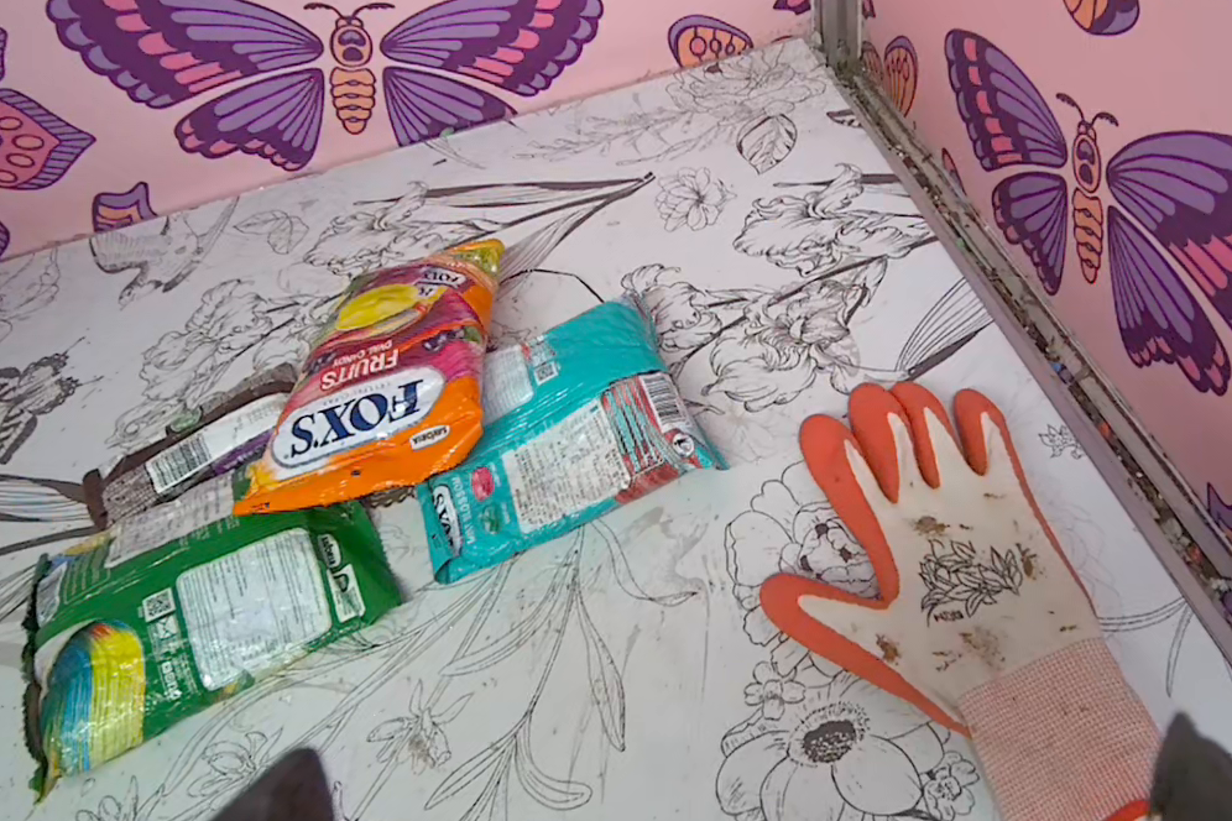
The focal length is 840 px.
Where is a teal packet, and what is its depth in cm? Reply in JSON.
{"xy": [586, 421], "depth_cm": 43.7}
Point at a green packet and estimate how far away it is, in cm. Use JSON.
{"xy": [191, 596], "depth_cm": 40.0}
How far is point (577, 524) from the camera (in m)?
0.42
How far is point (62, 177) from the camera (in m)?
0.65
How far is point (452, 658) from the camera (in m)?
0.40
